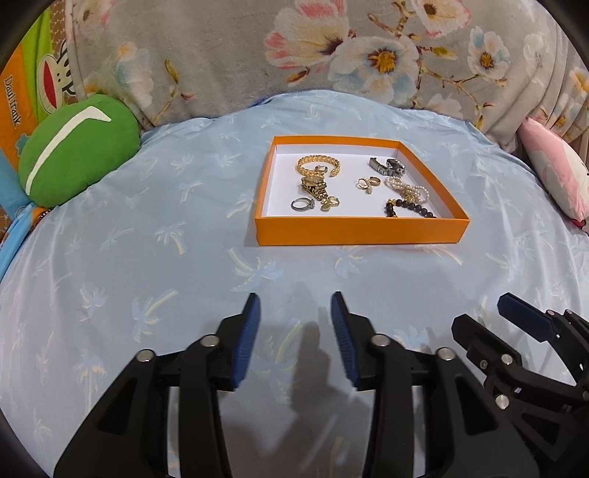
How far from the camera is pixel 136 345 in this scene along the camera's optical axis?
0.401 ft

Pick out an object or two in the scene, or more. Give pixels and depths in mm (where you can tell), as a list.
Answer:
- green plush cushion (77,146)
- gold watch (313,185): 241 mm
- pearl bracelet (406,188)
- orange tray (361,231): 183 mm
- gold chain bracelet (318,163)
- pink pillow (559,172)

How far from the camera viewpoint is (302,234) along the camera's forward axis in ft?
0.607

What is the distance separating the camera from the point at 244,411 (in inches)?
3.90

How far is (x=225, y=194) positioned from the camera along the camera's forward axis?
259 millimetres

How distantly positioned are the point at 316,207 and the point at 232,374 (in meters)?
0.193

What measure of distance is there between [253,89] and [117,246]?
1.425 feet

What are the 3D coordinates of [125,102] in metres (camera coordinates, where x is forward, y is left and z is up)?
(0.379, 0.437, 0.353)

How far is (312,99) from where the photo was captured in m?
0.420

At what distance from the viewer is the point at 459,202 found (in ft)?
0.820

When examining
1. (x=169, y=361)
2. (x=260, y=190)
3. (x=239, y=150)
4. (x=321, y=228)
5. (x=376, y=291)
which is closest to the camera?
(x=169, y=361)

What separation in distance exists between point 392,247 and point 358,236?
0.036 metres

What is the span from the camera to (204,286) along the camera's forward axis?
165 millimetres

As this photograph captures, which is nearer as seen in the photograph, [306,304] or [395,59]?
[306,304]

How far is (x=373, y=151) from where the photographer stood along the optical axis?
330 mm

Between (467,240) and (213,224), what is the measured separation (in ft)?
0.900

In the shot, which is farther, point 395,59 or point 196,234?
point 395,59

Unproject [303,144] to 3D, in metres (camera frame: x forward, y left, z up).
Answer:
(0.327, -0.014, 0.145)
